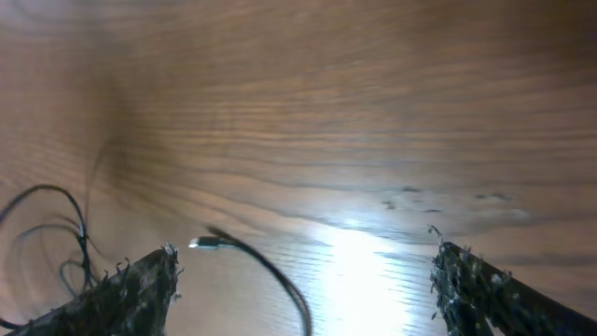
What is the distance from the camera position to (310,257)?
0.805 ft

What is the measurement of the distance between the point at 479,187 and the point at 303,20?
0.525ft

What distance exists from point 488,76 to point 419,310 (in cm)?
16.0

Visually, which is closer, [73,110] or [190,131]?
[190,131]

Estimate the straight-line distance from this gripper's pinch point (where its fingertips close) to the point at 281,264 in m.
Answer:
0.173

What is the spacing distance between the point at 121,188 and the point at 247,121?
19.4 cm

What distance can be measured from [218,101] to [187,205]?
110 mm

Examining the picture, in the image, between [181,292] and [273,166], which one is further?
[181,292]

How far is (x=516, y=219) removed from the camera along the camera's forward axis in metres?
0.177

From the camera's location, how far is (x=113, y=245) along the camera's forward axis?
0.372 metres

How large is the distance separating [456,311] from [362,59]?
0.161 metres

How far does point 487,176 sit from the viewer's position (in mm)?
180

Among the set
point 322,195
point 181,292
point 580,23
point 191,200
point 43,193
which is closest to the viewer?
point 580,23

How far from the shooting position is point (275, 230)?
25.6cm

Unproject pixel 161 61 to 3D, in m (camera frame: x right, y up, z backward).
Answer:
(-0.124, 0.098, -0.280)

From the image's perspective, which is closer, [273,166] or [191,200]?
[273,166]

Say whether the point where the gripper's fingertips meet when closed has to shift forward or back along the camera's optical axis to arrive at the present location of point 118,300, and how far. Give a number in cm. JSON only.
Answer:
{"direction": "back", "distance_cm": 2.5}

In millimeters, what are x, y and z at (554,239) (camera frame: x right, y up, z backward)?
(147, -41, -170)

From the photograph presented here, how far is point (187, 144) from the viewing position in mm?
285

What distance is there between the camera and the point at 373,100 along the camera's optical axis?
0.660ft

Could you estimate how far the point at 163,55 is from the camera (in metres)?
0.278

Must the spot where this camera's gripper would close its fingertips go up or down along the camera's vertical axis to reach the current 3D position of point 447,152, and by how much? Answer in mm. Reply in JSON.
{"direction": "up", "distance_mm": 44}

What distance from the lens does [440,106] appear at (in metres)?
0.184

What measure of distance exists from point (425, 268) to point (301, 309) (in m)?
0.113

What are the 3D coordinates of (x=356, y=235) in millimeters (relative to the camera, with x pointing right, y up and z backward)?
(45, -51, -224)

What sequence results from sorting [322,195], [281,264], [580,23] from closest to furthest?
[580,23] < [322,195] < [281,264]

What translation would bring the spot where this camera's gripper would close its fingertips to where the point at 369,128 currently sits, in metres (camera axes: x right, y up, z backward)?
(0.051, 0.061, -0.111)
